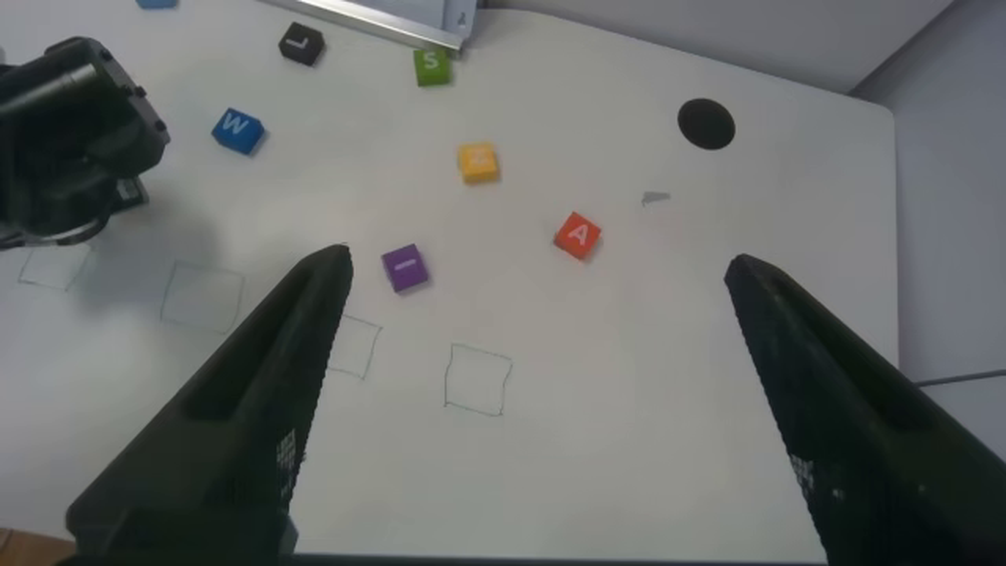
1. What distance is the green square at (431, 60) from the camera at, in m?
0.470 m.
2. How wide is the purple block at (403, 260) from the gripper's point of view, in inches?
1.2 in.
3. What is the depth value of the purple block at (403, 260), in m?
0.414 m.
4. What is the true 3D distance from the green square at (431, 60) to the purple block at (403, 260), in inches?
7.7 in.
